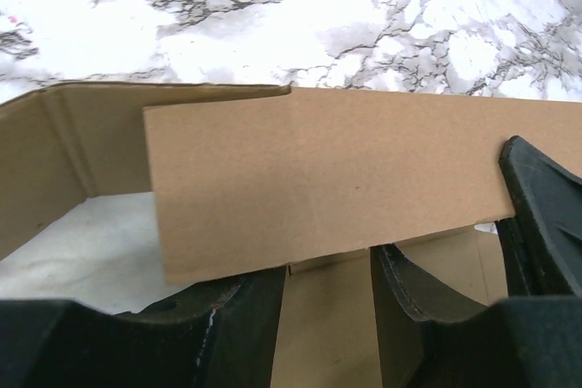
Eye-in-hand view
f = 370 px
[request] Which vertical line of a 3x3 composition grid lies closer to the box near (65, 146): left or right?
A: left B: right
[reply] A
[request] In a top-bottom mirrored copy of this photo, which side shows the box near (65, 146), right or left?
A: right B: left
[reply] B
